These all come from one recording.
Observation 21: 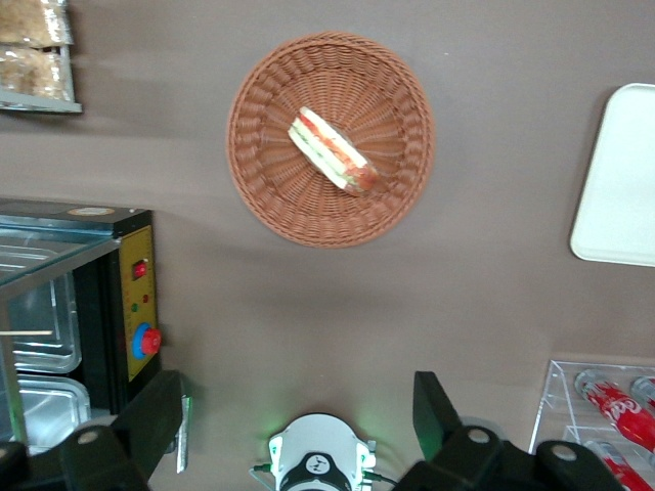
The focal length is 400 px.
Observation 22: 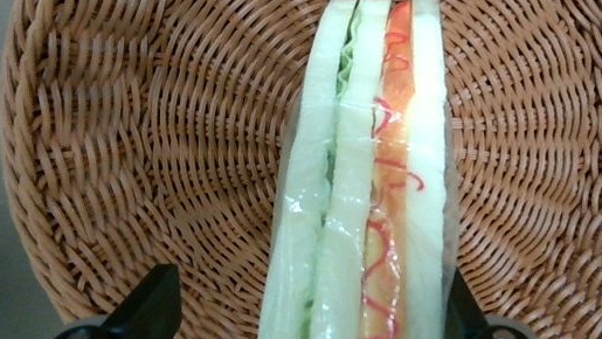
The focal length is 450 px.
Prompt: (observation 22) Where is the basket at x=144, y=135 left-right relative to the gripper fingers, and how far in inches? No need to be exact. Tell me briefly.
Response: 3 inches left to line up with the basket at x=144, y=135.

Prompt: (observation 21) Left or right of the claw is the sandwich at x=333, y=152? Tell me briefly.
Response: Right, that's it.

